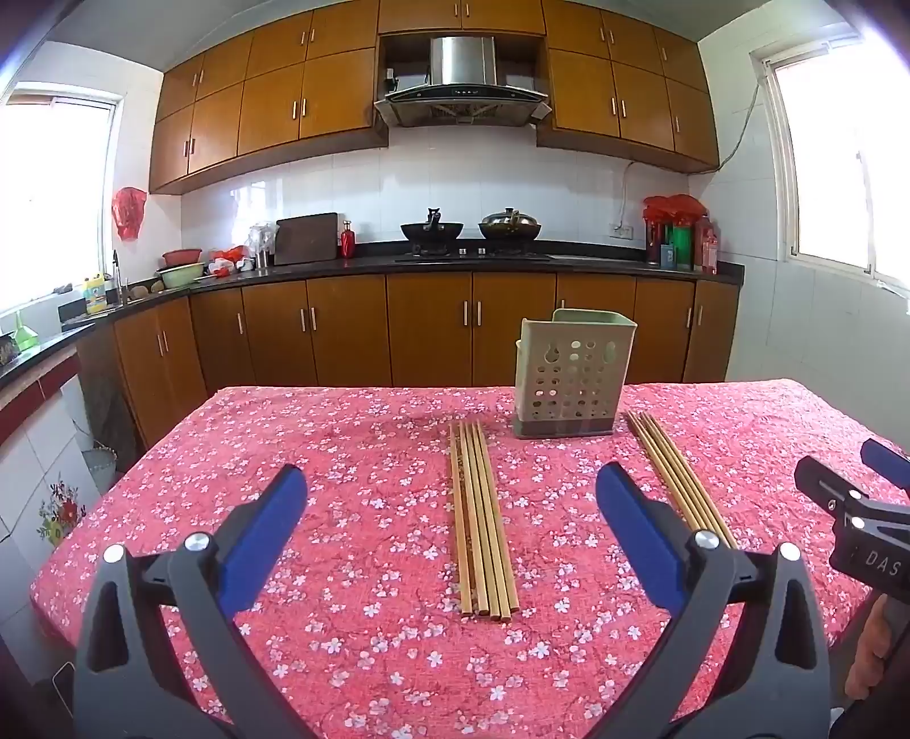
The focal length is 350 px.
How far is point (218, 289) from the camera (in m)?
1.503
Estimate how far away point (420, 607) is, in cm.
19.8
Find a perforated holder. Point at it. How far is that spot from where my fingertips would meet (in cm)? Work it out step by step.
Where the fingertips would meet: at (452, 462), depth ~ 13.1 cm
Perforated holder: at (573, 357), depth ~ 37.1 cm
Forward = object depth - fingertip depth = 37.1 - 13.1 = 24.0 cm
Right of the fingertips ~ 13.3 cm
Down from the fingertips ~ -5.0 cm
Total distance = sqrt(forward**2 + right**2 + down**2) = sqrt(24.0**2 + 13.3**2 + (-5.0)**2) = 27.9 cm
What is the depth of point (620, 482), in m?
0.095
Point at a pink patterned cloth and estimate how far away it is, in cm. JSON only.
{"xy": [355, 625], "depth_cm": 17.9}
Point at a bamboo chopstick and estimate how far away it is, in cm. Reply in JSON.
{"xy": [453, 445], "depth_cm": 38.9}
